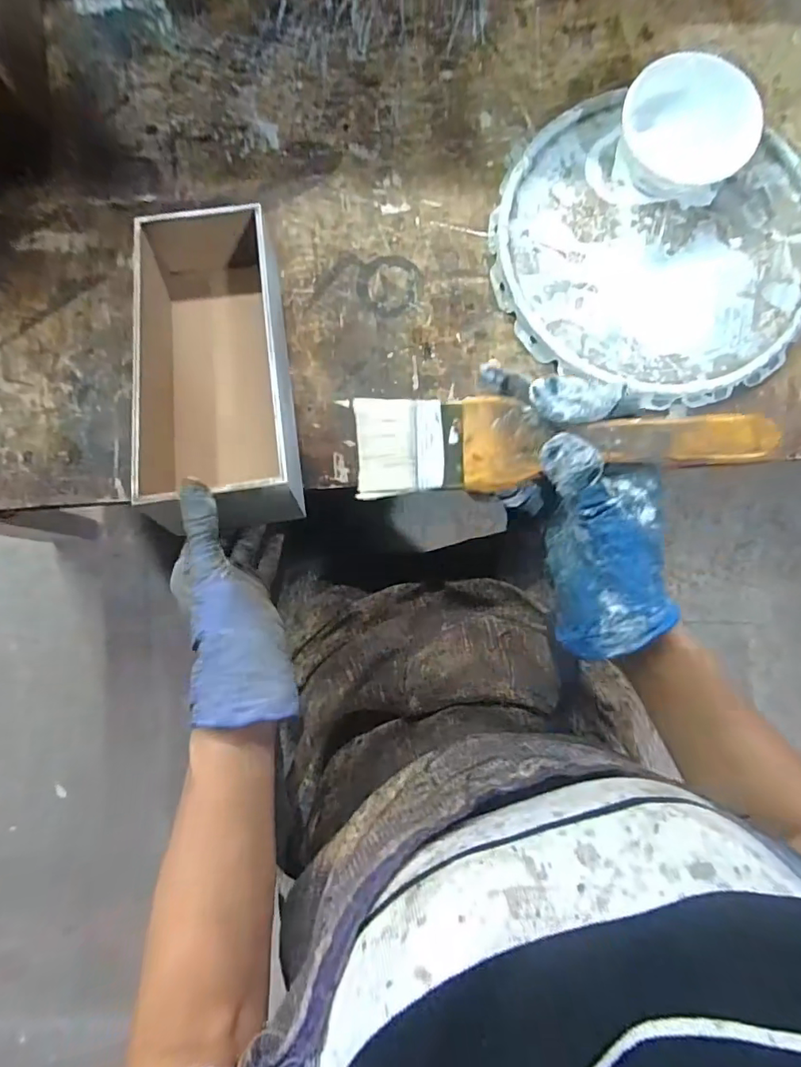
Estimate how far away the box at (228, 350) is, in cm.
40.9
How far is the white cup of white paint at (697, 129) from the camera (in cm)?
45.4
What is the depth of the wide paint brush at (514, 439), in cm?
27.2
